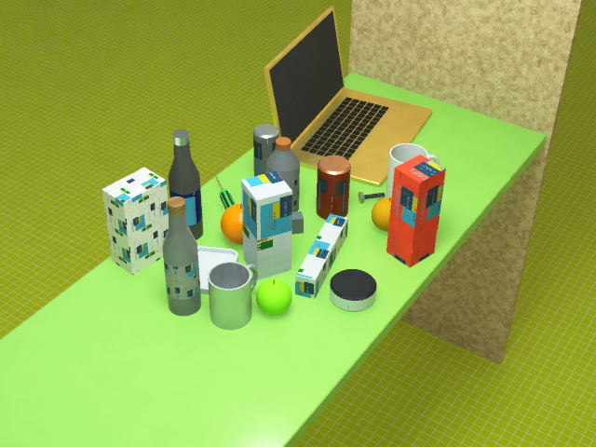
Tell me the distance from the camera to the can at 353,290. 5.3 feet.
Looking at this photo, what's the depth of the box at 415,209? 5.3 feet.
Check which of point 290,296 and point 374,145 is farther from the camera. Point 374,145.
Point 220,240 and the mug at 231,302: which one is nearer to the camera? The mug at 231,302.
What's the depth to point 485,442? 7.7 feet.
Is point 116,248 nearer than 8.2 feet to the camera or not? Yes.
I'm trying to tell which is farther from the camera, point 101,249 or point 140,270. Point 101,249.
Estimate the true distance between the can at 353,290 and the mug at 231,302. 0.7 feet.
